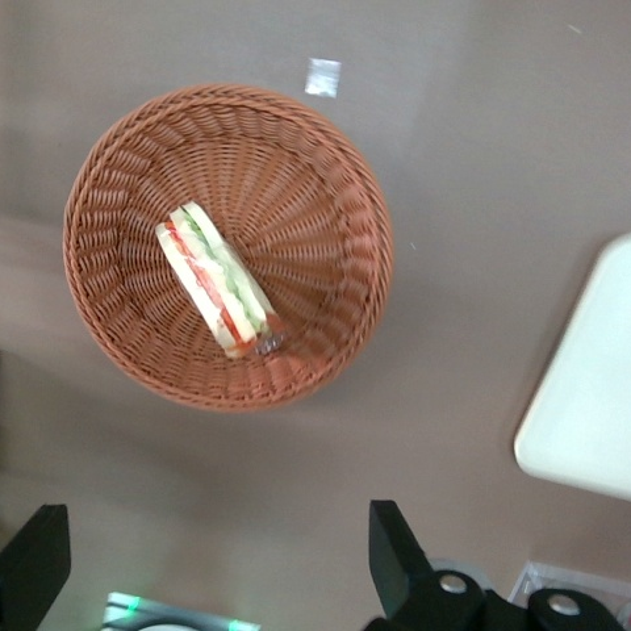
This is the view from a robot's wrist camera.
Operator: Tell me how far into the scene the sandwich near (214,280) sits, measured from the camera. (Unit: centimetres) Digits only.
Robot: 42.0
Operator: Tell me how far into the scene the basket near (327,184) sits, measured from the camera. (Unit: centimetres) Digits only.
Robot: 46.7
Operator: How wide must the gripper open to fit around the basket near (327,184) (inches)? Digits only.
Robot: 11.5
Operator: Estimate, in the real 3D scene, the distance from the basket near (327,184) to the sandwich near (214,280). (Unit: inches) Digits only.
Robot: 5.7
